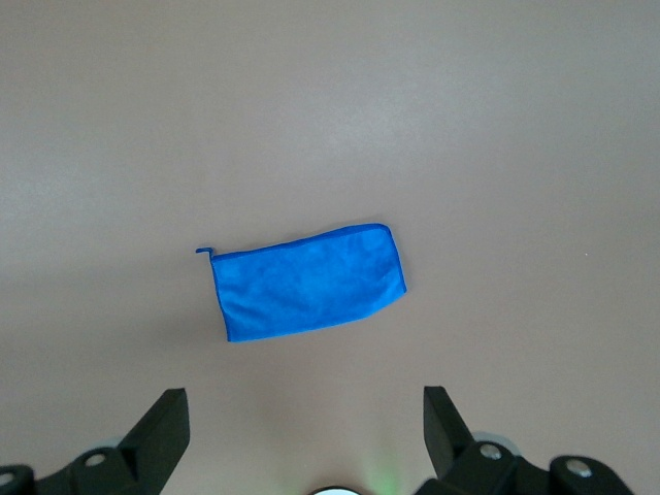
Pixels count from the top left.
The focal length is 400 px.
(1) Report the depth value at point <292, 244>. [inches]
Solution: approx. 24.4 inches
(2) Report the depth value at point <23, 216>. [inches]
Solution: approx. 23.7 inches
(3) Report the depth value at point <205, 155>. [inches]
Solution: approx. 23.3 inches
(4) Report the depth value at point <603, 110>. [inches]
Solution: approx. 23.2 inches
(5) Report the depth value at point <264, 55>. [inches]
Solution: approx. 22.4 inches
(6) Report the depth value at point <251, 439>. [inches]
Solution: approx. 26.8 inches
